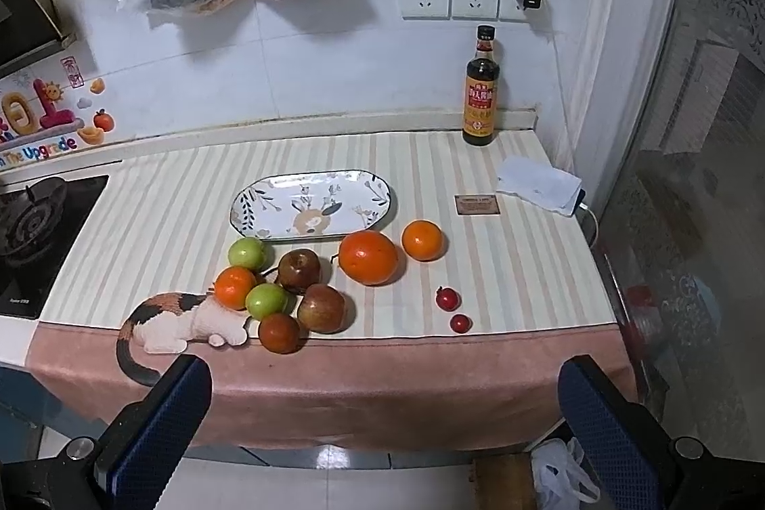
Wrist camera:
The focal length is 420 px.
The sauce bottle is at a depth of 0.710 metres.
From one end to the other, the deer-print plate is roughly 0.280 metres.
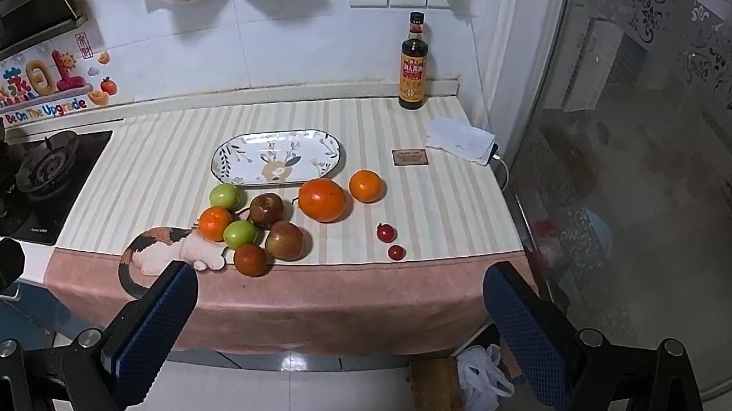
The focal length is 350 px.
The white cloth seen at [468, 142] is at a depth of 0.733 metres.
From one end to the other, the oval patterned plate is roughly 0.279 metres.
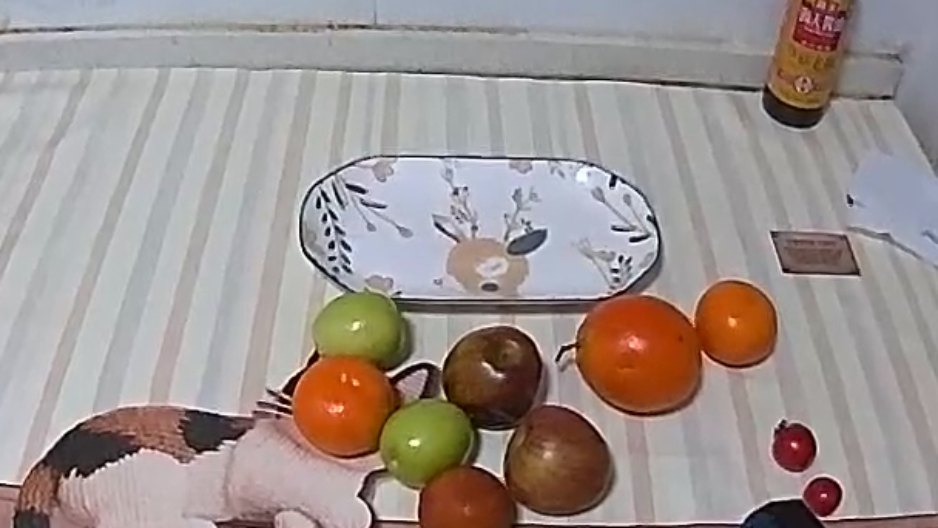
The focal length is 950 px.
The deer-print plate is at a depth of 0.731 metres.
